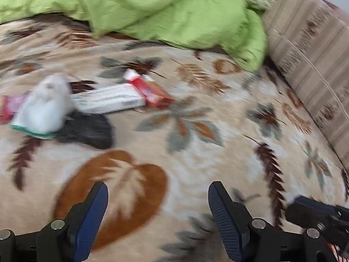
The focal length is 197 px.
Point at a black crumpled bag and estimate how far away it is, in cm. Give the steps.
Pixel: (89, 130)
Edge pixels: (83, 143), (89, 114)
Apparent span = √((89 - 83)² + (143 - 114)²) = 30 px
Real span ≈ 3.9 cm
Depth = focal length · real span / apparent span = 197 · 3.9 / 30 = 25.6 cm
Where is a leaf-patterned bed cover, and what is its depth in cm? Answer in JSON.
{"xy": [191, 164], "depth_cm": 28.7}
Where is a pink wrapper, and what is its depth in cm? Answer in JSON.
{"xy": [10, 107], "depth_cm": 22.3}
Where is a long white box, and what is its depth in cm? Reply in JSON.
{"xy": [108, 103], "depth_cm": 29.3}
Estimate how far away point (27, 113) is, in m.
0.20
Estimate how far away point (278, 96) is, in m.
0.58
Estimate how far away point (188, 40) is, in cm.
60.4
